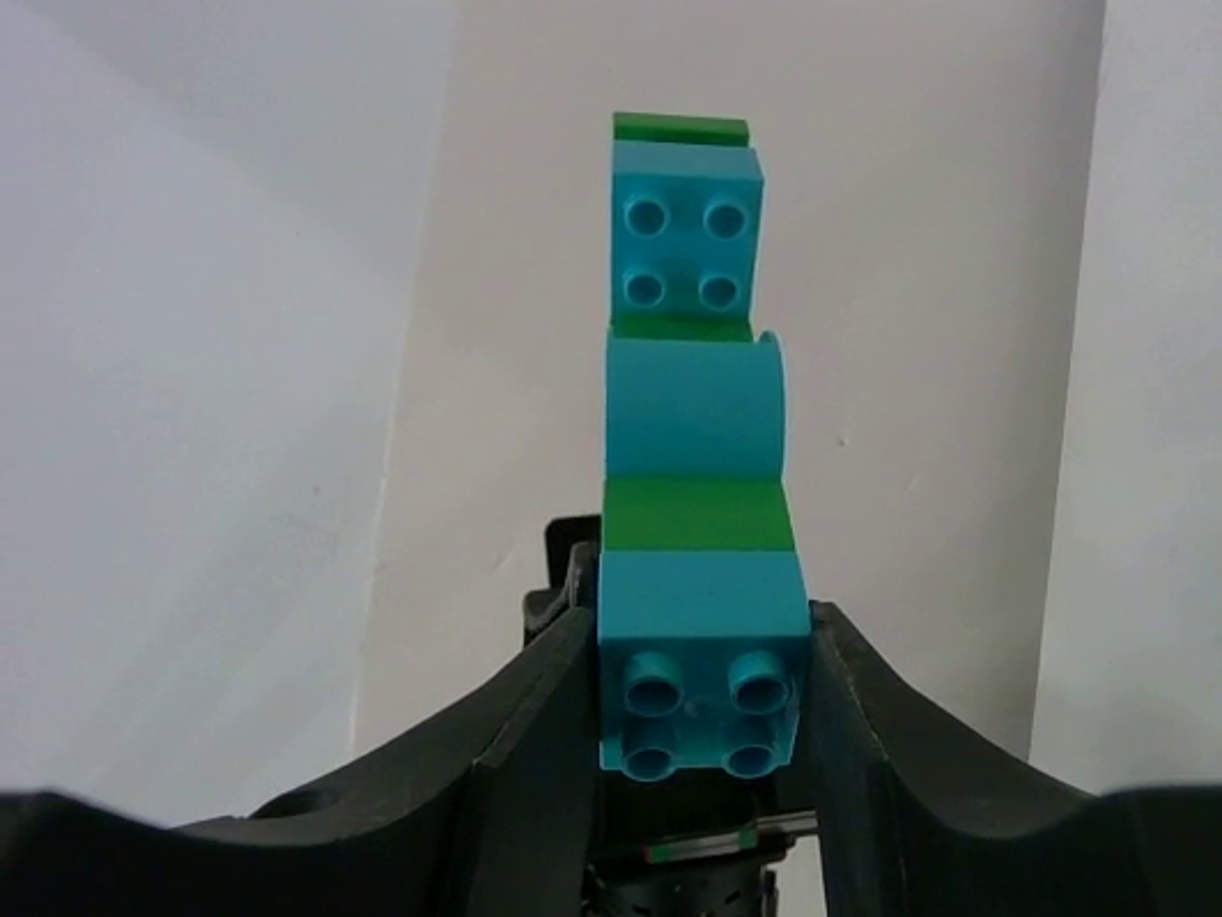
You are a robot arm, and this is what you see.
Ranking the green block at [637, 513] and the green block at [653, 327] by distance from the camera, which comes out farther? The green block at [653, 327]
